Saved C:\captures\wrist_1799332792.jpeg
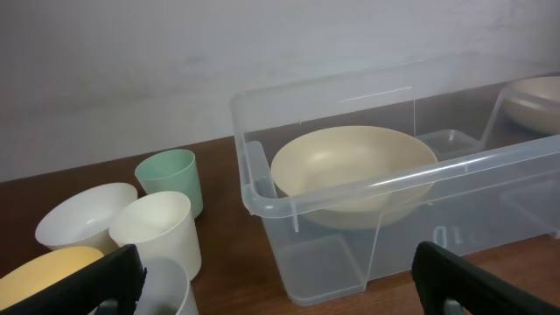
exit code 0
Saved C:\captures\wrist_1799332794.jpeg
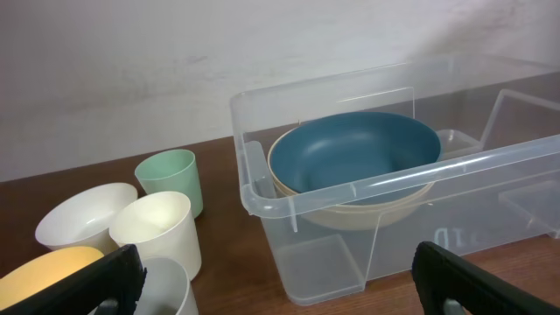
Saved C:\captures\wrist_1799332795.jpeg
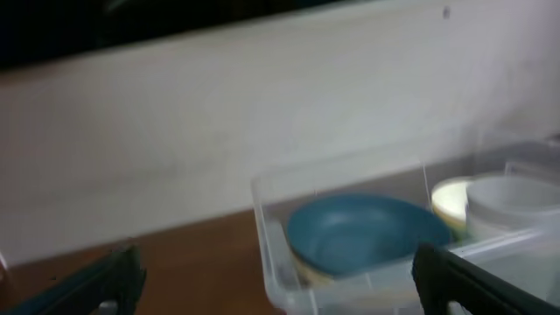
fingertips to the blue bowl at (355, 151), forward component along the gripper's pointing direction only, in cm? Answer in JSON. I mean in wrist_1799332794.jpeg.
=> {"result_cm": 31.7}
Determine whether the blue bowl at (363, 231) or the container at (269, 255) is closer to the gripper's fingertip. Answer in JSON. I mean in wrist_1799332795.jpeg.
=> {"result": "container"}
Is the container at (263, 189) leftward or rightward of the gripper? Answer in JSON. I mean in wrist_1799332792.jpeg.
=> {"result": "left"}
